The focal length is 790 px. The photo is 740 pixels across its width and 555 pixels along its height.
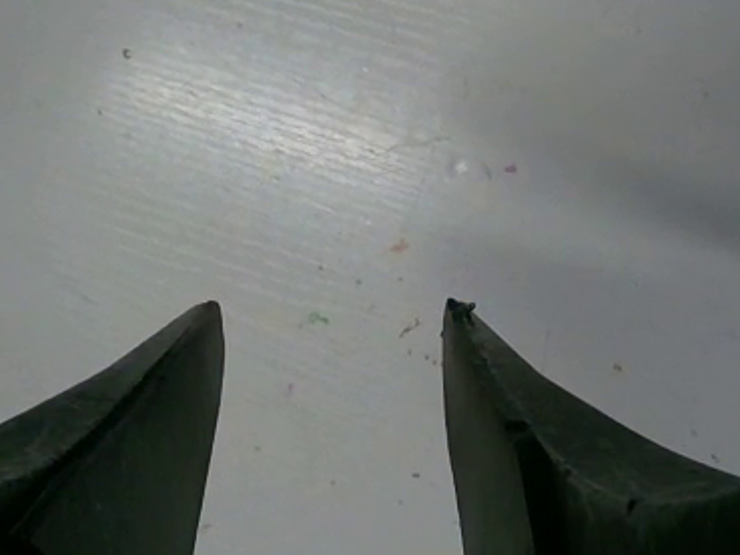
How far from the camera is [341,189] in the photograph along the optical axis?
0.775ft

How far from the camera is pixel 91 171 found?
0.259 metres

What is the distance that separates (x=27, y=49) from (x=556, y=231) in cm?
17.6

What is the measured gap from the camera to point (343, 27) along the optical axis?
217mm

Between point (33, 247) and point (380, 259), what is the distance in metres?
0.129

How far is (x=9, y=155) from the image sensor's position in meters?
0.267

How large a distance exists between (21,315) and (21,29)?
0.350 feet

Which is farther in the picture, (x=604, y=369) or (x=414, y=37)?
(x=604, y=369)

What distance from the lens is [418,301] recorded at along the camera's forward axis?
0.243 meters

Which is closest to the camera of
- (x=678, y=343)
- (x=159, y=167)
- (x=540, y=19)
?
(x=540, y=19)

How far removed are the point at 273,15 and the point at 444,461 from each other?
151 mm

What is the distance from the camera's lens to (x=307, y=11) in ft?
0.715

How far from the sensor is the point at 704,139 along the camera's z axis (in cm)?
20.2

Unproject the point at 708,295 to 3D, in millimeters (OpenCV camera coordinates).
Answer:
(93, 5, 217)

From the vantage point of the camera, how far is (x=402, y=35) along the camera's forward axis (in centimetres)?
21.3

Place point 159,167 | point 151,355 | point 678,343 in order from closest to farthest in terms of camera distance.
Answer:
point 151,355 → point 678,343 → point 159,167

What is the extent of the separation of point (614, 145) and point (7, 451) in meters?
0.172

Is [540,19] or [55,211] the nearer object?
[540,19]

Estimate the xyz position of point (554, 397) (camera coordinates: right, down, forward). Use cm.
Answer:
(2.3, 1.5, 9.8)

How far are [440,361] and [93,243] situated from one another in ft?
0.411

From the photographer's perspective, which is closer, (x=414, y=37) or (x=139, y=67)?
(x=414, y=37)

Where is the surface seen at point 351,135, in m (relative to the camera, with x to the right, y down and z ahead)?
(-0.005, -0.042, 0.229)

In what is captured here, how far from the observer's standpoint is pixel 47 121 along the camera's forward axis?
0.844ft
